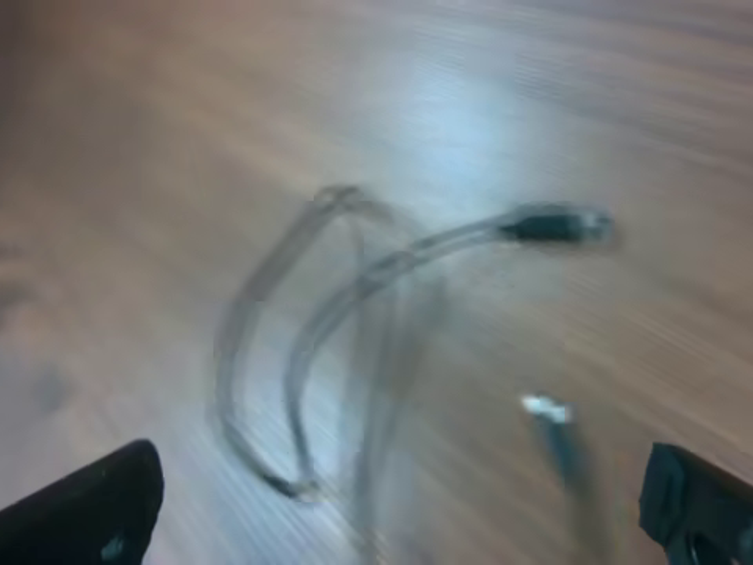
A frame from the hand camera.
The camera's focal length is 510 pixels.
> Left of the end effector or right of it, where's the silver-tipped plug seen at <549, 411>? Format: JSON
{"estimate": "right"}
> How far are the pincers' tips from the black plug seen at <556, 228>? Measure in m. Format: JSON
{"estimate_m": 0.162}
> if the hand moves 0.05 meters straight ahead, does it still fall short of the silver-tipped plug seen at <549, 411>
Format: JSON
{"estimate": true}
